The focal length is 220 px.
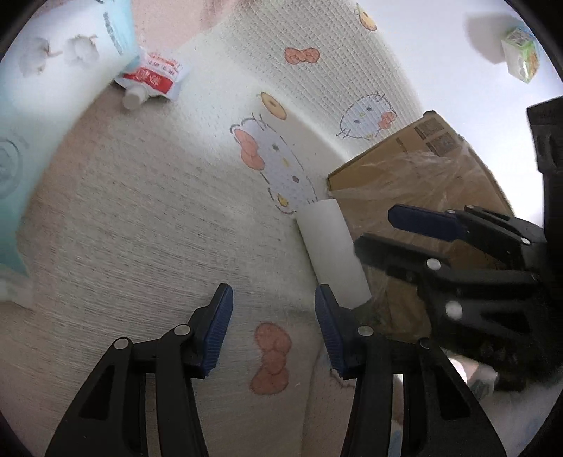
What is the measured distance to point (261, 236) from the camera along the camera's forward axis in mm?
167

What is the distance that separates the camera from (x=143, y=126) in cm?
11.8

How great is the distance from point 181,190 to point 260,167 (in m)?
0.09

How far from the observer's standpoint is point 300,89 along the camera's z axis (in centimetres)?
31.9

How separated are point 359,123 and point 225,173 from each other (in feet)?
1.16

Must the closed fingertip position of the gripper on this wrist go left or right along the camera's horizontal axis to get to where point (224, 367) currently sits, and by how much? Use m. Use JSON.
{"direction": "left", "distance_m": 0.029}

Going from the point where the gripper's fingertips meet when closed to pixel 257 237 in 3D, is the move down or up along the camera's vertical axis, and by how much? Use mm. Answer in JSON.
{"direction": "up", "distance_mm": 32}

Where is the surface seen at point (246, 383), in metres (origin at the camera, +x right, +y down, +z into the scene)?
(-0.019, 0.090, 0.108)

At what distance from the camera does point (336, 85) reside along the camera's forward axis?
12.26 inches

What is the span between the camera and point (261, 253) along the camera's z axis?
0.524 ft

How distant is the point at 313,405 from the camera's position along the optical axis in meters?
0.14

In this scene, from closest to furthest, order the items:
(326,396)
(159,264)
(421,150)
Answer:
1. (159,264)
2. (326,396)
3. (421,150)

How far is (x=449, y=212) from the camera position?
0.370 ft

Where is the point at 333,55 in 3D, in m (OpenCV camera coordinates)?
(0.094, -0.299, 0.259)

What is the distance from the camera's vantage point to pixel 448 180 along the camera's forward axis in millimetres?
155

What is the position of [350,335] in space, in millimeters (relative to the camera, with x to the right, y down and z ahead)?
(29, 40, 76)

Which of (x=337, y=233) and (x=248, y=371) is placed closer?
(x=248, y=371)

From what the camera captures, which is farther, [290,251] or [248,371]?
[290,251]

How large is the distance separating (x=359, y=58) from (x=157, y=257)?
40.8 centimetres

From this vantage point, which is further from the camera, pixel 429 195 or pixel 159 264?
pixel 429 195

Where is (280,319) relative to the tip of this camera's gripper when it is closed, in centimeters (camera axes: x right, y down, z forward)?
(0.3, 2.6, 1.7)

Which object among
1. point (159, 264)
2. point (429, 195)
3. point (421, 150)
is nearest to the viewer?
point (159, 264)

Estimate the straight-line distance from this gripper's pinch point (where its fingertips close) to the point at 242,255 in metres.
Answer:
0.04

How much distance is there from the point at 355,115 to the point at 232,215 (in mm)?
364

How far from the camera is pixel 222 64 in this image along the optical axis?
229 mm

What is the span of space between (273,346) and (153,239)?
0.335 feet

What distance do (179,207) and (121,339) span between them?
0.275ft
